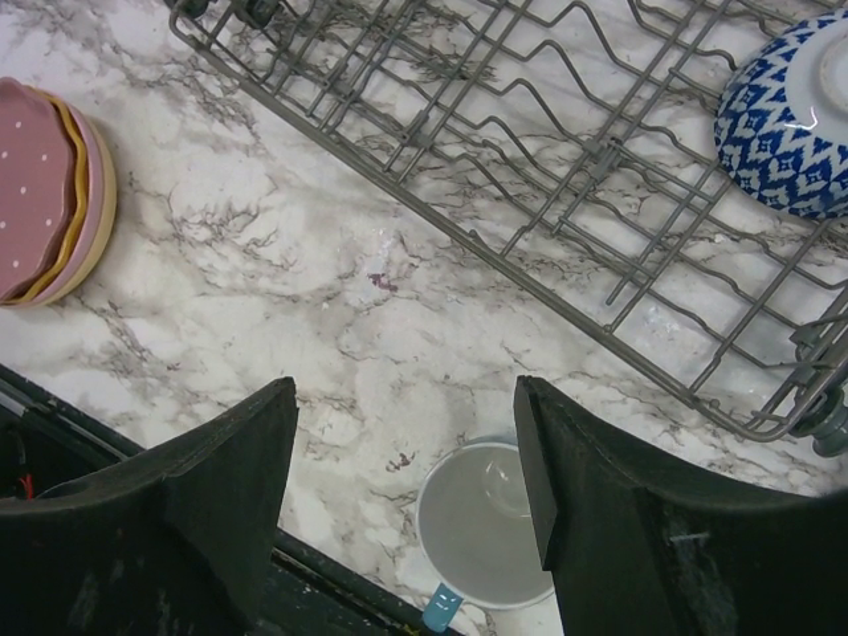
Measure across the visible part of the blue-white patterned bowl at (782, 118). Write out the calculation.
Real span ≈ 9.5 cm
Opposite edges: (781, 36), (781, 210)
Apparent span = 210 − 36 = 174 px
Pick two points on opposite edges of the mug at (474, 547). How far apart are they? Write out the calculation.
Real span ≈ 7.7 cm
Opposite edges: (449, 453), (490, 608)
Apparent span = √((490 − 449)² + (608 − 453)²) = 160 px
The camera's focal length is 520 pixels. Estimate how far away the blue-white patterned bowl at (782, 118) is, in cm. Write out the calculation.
Depth = focal length × real span / apparent span = 520 × 9.5 / 174 = 28.4 cm
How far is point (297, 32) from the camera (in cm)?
43.0
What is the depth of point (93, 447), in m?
0.464
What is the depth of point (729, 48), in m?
0.331
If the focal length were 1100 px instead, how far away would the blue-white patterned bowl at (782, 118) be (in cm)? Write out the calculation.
Depth = focal length × real span / apparent span = 1100 × 9.5 / 174 = 60.1 cm
